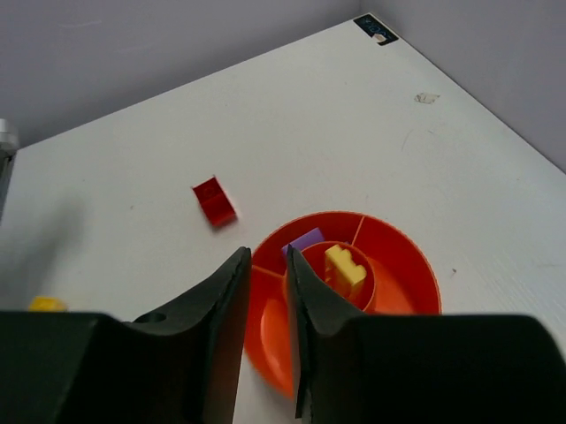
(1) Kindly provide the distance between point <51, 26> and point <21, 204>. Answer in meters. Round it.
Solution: 0.28 meters
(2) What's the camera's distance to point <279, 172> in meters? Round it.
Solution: 0.46 meters
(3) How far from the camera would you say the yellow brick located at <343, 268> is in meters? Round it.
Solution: 0.23 meters
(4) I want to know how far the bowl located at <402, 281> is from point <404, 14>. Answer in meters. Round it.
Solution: 0.47 meters
